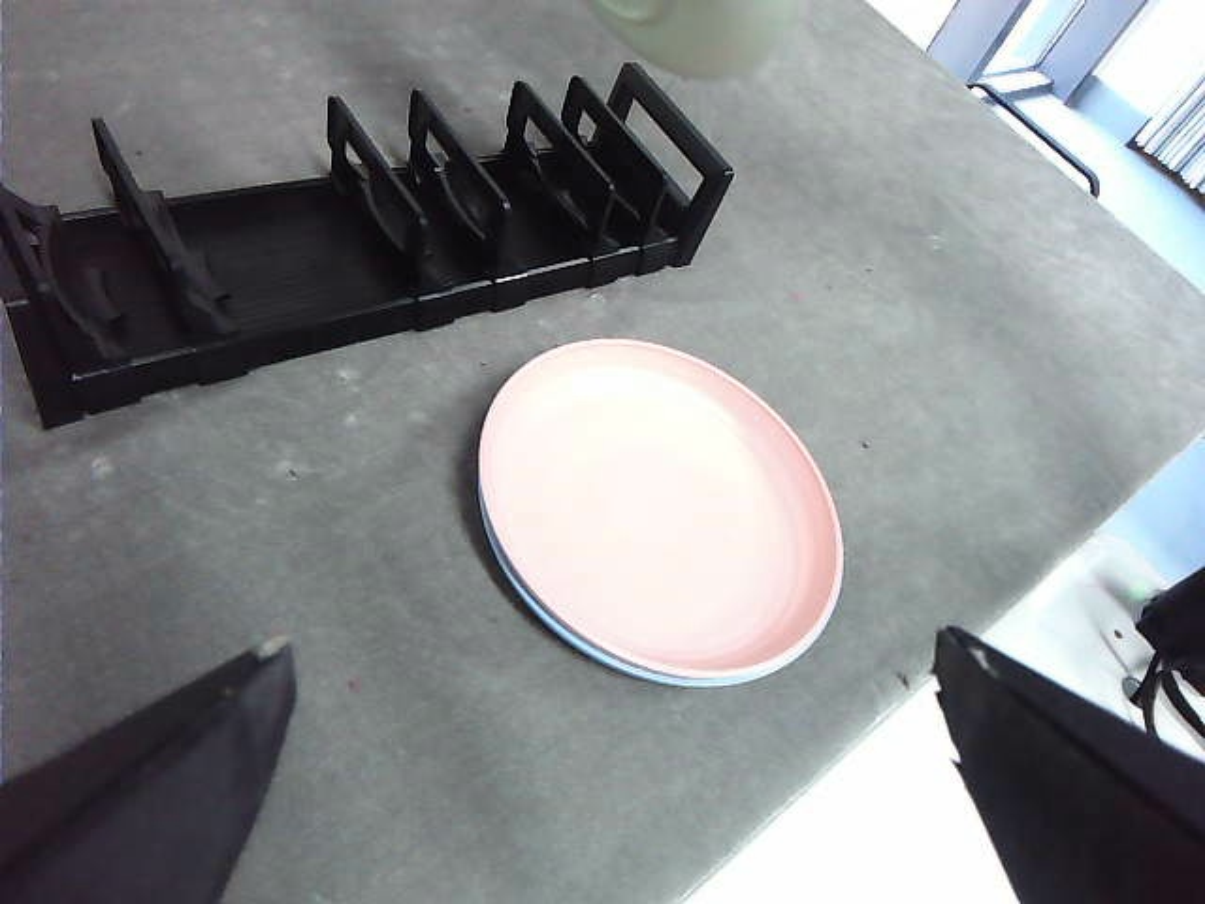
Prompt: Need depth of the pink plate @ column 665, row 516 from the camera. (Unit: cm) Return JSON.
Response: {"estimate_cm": 46.2}

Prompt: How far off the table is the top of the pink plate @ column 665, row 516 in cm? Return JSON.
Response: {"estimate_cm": 3.2}

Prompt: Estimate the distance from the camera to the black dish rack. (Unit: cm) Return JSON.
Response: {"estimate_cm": 42.0}

